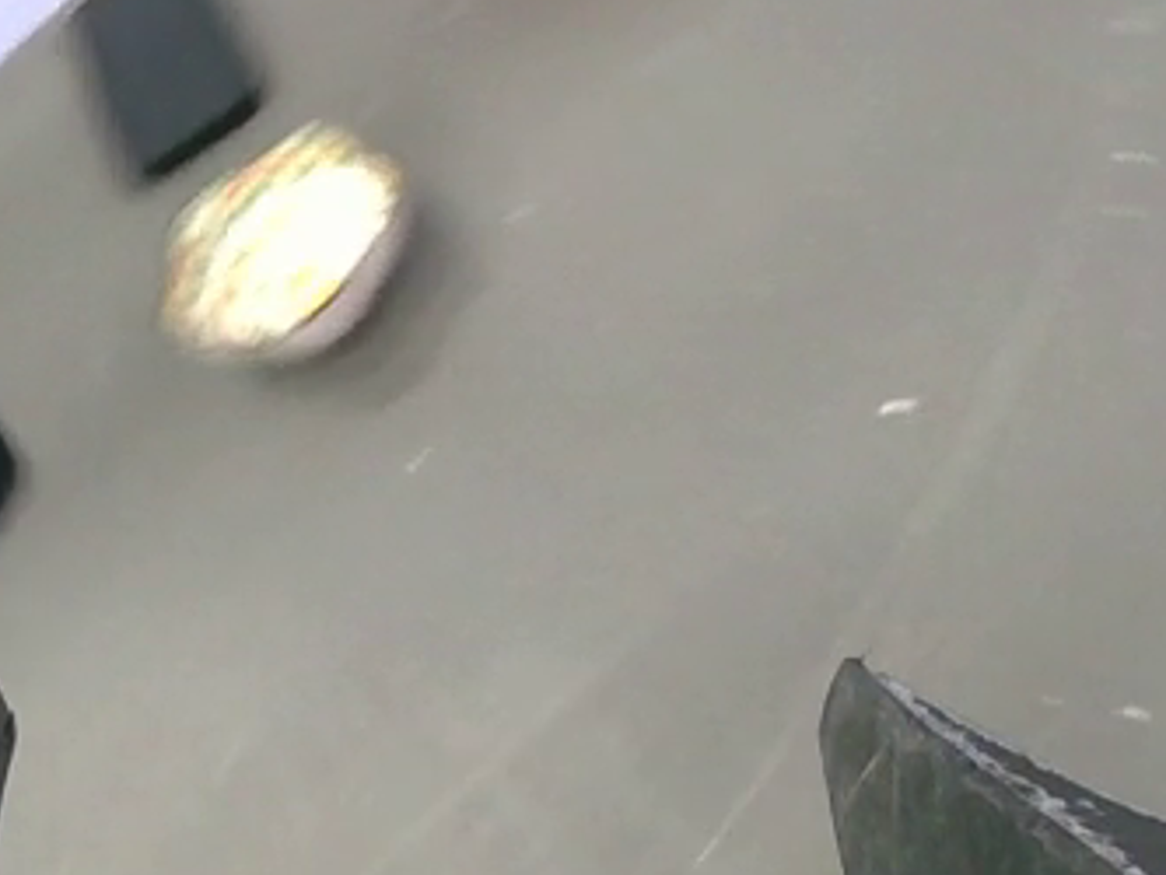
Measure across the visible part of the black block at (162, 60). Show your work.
Real size ≈ 7.4 cm
Opposite edges: (98, 95), (231, 24)
Size in pixels = sqrt((231 - 98)^2 + (95 - 24)^2) = 151 px
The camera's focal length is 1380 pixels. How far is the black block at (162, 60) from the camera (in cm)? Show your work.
Depth = focal length * real size / size in pixels = 1380 * 7.4 / 151 = 67.6 cm
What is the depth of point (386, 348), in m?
0.510
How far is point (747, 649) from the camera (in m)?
0.394
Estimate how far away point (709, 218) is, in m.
0.474
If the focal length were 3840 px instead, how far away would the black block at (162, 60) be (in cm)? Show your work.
Depth = focal length * real size / size in pixels = 3840 * 7.4 / 151 = 188.2 cm
